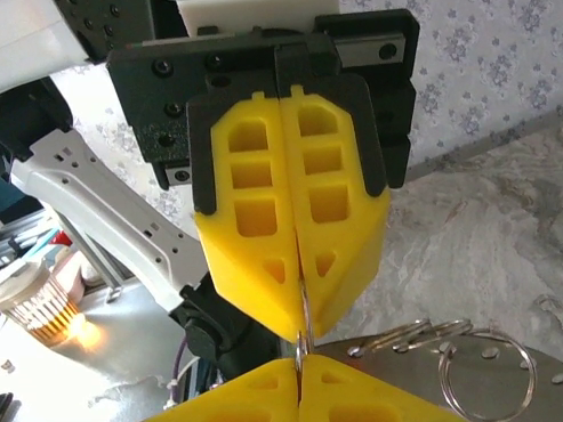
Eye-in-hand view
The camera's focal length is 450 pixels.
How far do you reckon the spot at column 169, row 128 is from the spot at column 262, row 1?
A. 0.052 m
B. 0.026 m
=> A.
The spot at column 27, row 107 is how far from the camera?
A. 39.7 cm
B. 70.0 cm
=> A.
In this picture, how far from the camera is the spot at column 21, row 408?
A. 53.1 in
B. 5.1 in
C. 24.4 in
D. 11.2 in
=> C.
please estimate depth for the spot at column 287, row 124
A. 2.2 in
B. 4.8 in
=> B.
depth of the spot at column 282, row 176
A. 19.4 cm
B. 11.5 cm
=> B.
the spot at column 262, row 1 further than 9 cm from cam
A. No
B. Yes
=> B.
